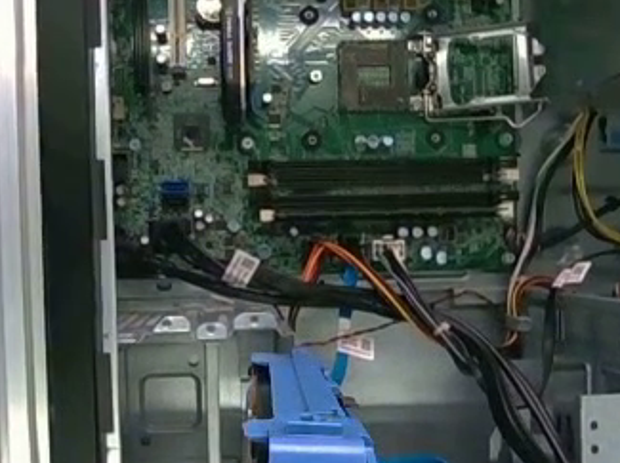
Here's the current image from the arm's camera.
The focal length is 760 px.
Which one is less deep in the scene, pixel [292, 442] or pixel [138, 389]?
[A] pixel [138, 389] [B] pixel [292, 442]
B
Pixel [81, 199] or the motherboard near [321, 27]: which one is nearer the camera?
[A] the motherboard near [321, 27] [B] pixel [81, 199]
B
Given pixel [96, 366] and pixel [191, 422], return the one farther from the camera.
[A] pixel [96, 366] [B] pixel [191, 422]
B
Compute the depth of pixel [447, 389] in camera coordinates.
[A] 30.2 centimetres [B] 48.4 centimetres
B
